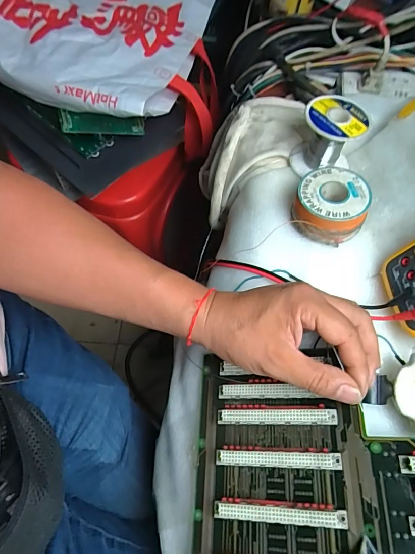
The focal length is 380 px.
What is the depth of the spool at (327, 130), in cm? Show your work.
Edge pixels: (290, 167), (356, 104)
True span ≈ 9.6 cm
Span in the image = sqrt((356 - 290)^2 + (167 - 104)^2) = 91 px
Distance = focal length * true span / span in the image = 380 * 9.6 / 91 = 40.1 cm
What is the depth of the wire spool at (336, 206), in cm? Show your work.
Edge pixels: (292, 205), (370, 205)
True span ≈ 7.7 cm
Span in the image = 370 - 292 = 78 px
Distance = focal length * true span / span in the image = 380 * 7.7 / 78 = 37.5 cm
